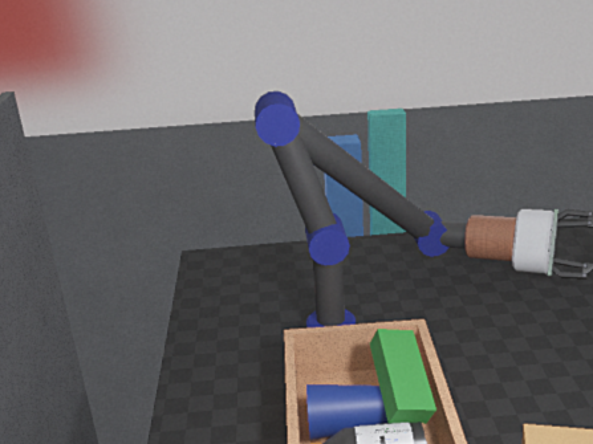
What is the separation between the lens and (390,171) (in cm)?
270.7

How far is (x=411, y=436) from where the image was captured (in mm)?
856

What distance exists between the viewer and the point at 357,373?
1.061 meters

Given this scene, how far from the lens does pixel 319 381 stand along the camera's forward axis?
1050mm

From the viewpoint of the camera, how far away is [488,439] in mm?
925

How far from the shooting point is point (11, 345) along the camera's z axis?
1.194 meters

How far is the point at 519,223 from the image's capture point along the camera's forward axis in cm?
117.5

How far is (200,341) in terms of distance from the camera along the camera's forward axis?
116.6 centimetres
